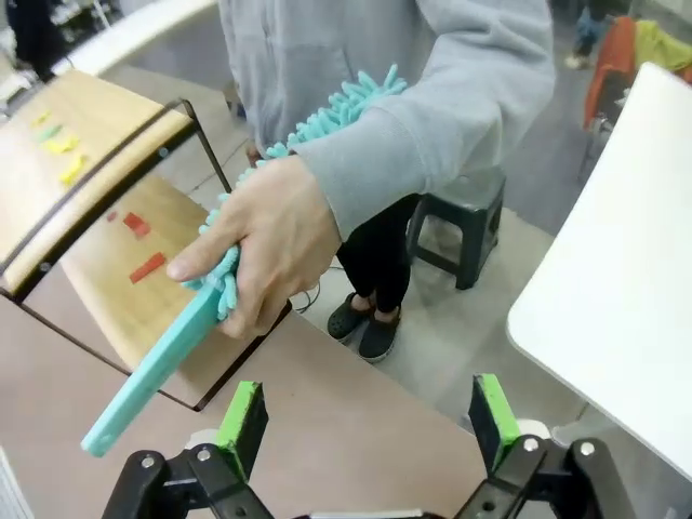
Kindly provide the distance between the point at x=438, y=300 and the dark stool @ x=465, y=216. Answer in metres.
0.411 metres.
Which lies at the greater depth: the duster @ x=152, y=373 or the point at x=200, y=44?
The point at x=200, y=44.
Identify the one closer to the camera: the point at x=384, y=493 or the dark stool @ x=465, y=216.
The point at x=384, y=493.
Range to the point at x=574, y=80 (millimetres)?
2126 millimetres.
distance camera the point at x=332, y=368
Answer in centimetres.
51.4 centimetres.
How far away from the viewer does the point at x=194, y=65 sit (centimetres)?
274.5 centimetres.
